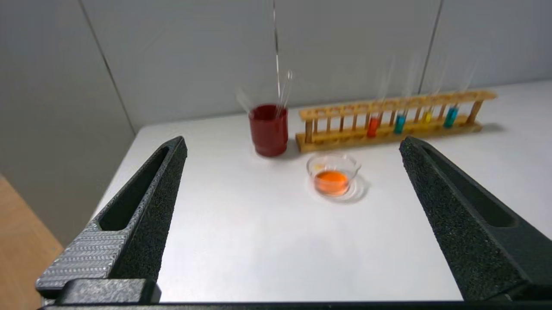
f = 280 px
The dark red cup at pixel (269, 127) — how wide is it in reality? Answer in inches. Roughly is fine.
About 3 in.
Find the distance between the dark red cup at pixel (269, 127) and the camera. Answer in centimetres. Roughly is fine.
About 54 cm.
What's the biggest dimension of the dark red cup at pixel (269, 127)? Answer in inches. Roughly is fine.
About 4 in.
